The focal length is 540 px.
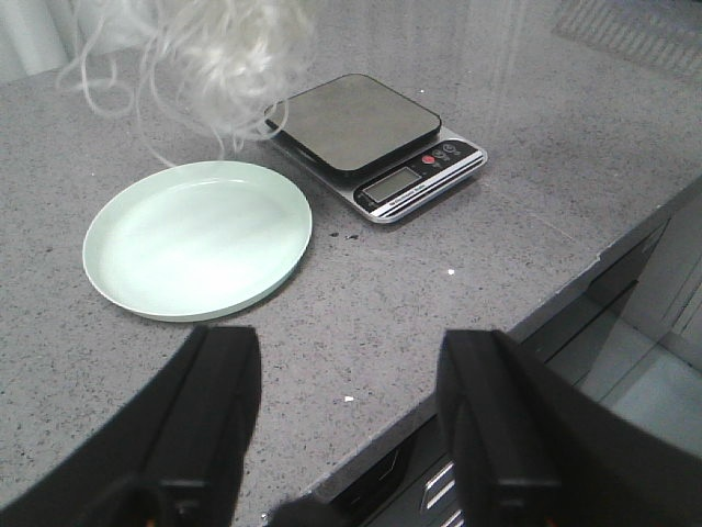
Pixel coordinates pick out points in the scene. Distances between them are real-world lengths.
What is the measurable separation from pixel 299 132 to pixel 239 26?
189 mm

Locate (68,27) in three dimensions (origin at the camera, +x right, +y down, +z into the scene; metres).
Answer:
(-0.374, -0.279, 0.716)

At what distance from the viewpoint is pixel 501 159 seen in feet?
1.785

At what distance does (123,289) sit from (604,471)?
15.65 inches

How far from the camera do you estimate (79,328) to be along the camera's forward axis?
15.72 inches

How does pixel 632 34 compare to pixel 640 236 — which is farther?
pixel 632 34

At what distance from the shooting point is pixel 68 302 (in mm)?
418

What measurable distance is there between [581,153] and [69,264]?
490mm

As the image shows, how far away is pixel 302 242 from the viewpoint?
44.0cm

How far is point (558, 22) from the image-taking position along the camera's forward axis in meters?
0.781

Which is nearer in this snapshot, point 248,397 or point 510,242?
point 248,397

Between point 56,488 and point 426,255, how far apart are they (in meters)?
0.393

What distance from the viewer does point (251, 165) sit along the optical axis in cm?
50.4

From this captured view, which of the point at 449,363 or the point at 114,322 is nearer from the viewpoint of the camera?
the point at 449,363

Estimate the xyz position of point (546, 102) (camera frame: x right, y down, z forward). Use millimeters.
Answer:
(224, -157, 622)

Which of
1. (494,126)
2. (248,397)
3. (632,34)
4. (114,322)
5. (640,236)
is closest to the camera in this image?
(248,397)

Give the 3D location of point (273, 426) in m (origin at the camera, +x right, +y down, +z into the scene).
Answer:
(-0.050, 0.119, 0.343)

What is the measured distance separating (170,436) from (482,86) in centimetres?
64.0

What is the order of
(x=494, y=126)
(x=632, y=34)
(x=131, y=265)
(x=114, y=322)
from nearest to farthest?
(x=114, y=322)
(x=131, y=265)
(x=494, y=126)
(x=632, y=34)

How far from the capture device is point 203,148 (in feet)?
1.857

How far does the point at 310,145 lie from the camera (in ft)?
1.645

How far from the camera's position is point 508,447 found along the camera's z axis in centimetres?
8.1

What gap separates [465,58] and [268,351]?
19.64 inches
